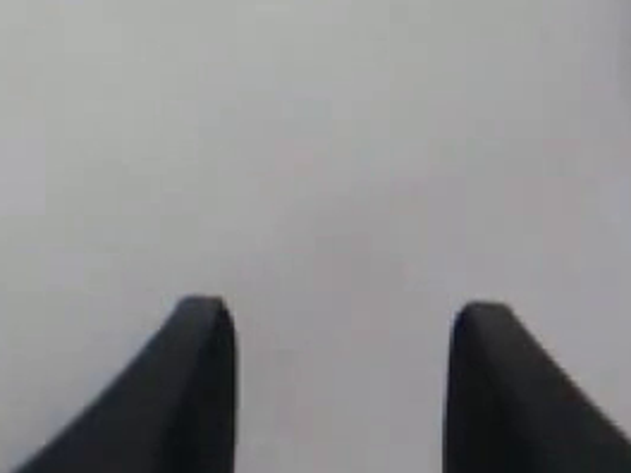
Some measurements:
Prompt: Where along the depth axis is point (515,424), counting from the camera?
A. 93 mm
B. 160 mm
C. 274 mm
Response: A

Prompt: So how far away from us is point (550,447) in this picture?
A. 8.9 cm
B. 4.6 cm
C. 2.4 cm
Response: A

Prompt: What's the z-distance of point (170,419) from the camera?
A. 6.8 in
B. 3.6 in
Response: B

